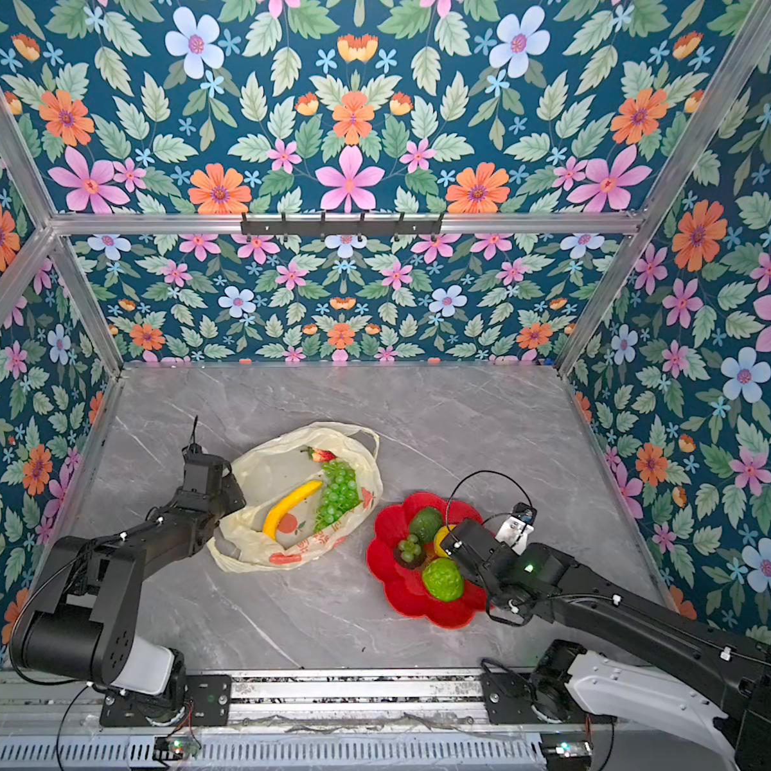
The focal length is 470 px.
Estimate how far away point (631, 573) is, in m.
0.89
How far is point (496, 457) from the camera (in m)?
1.06
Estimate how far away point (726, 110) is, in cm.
77.9
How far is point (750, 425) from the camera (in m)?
0.75
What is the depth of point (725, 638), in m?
0.46
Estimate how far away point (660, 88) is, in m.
0.78
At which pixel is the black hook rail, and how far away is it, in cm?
(403, 228), 93.0 cm
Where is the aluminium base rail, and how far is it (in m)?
(428, 698), 0.767 m
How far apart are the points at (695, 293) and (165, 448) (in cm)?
109.4
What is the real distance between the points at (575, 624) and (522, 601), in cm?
6.1
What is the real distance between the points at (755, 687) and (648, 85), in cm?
87.4
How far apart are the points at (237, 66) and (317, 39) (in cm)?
13.1
